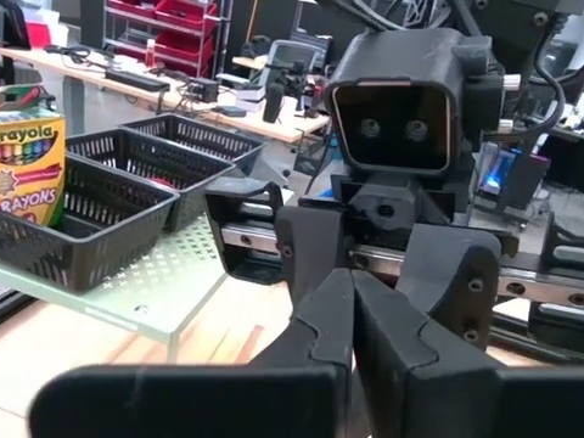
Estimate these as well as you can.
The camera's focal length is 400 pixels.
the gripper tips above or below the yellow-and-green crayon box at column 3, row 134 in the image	below
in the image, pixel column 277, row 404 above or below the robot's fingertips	below
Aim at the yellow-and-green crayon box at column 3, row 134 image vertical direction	up
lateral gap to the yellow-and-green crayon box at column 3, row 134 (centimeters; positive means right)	-23
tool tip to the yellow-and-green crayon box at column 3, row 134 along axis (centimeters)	18
